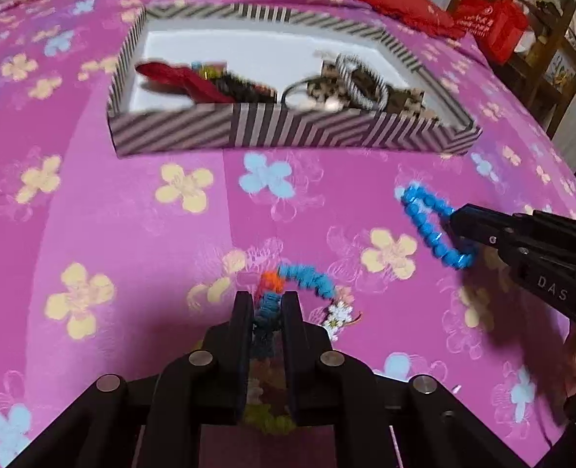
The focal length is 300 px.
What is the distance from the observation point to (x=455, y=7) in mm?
900

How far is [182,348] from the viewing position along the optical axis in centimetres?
12.6

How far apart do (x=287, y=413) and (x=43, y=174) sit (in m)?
0.207

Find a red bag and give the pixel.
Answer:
(498, 23)

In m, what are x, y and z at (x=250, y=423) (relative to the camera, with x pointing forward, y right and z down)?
(0.115, -0.015, 0.085)

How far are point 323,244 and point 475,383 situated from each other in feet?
0.449

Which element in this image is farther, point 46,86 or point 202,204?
point 46,86

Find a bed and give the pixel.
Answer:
(82, 208)

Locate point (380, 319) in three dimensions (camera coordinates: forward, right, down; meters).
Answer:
(0.157, 0.051, 0.047)

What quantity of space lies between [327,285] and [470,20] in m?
1.370

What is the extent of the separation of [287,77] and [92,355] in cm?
27.3

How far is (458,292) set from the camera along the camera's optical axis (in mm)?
179

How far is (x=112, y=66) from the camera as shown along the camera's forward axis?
8.85 inches

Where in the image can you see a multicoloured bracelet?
(307, 279)

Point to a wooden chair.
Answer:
(561,57)

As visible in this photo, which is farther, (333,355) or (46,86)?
(46,86)

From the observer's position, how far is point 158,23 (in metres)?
0.261

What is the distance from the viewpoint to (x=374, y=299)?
162mm

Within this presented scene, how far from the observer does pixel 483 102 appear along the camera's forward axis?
1.327ft

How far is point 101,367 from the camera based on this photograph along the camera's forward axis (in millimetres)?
109

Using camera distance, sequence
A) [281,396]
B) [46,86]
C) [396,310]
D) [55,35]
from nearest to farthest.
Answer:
[281,396] → [396,310] → [46,86] → [55,35]
